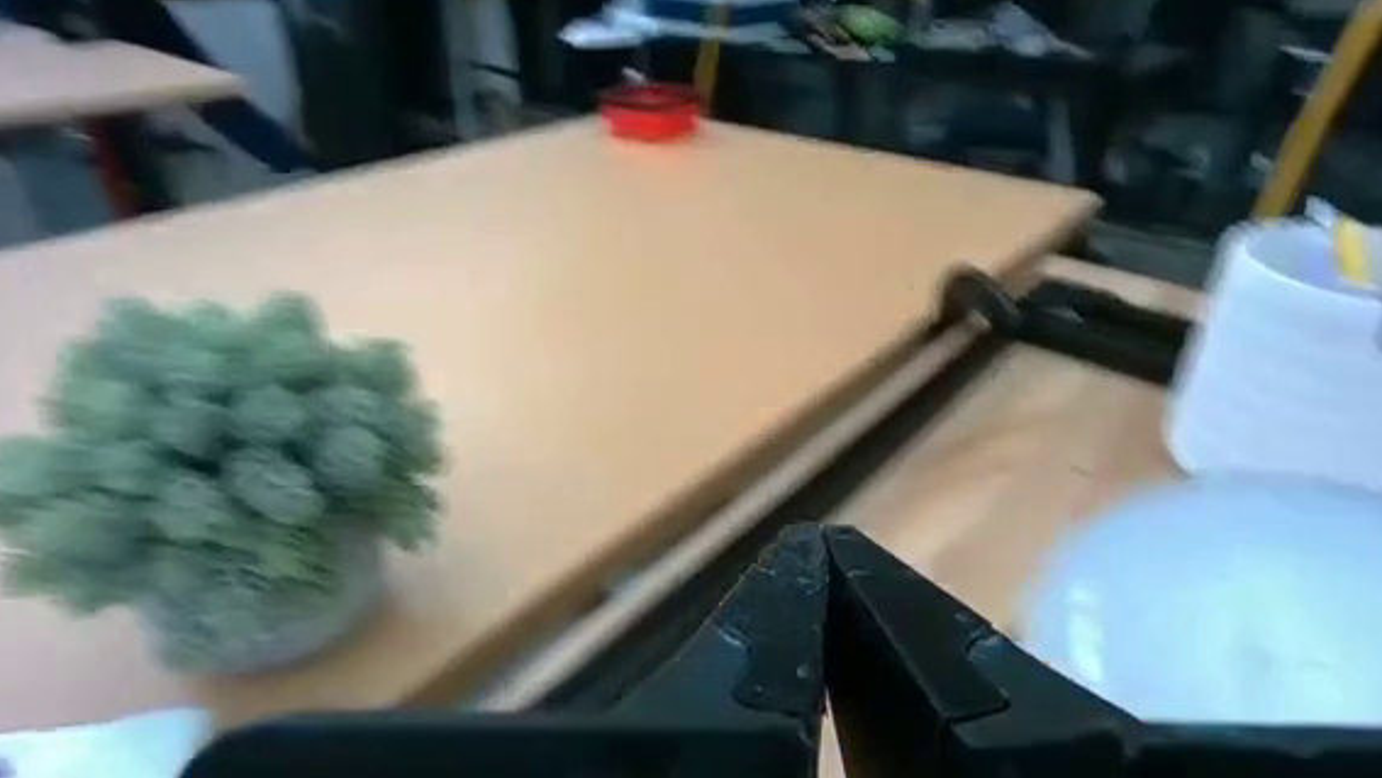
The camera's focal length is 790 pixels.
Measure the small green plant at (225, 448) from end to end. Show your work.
True size: about 12.6 cm
Edges: (144, 615), (301, 296)
Size in the image = sqrt((301 - 144)^2 + (615 - 296)^2) = 356 px
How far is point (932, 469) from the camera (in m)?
0.430
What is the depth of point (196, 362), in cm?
26.5
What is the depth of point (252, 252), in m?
0.719
